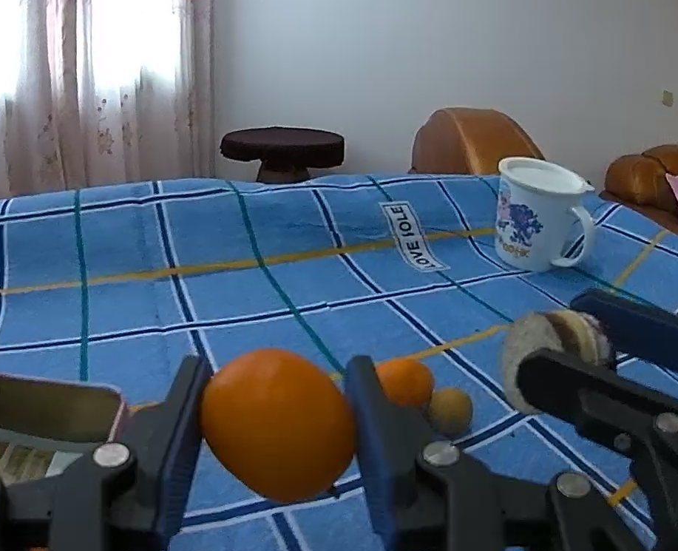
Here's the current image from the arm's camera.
depth check: point column 278, row 137 beyond point column 577, row 330? (yes/no) Yes
10 ft — is point column 449, row 122 closer than that to the camera? (yes/no) Yes
Judge whether point column 88, row 123 lies more than 9 ft away from the camera. (yes/no) No
What's the range from the camera to point column 148, row 155? 6.3 ft
Point column 150, row 107 nearer to the lens than point column 373, row 243? (yes/no) No
